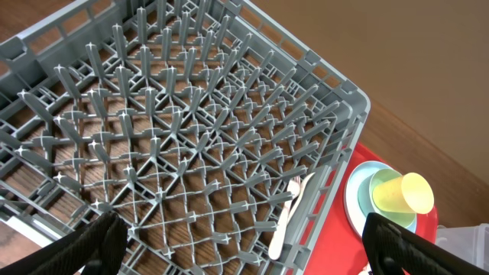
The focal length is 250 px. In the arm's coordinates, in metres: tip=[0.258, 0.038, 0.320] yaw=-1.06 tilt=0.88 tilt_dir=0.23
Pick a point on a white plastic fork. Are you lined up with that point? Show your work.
White plastic fork: at (294, 182)
Where the gripper would land if it went straight down: (176, 231)
Error right in the image ≈ 0.197 m
Error up in the image ≈ 0.086 m
Image right, in the arm's axes = (cos(yaw), sin(yaw)) = (cos(-1.06), sin(-1.06)) = (0.489, -0.872)
Image up, in the arm's axes = (-sin(yaw), cos(yaw)) = (0.872, 0.489)
Move = error right × image right + error up × image up = 0.197 × (0.489, -0.872) + 0.086 × (0.872, 0.489) = (0.171, -0.130) m
Target = tip + move = (0.258, 0.038) + (0.171, -0.130) = (0.429, -0.092) m
Length of the move = √(0.171² + (-0.130)²) = 0.215 m
Lined up (within 0.02 m)? 0.215 ≥ 0.02, so no
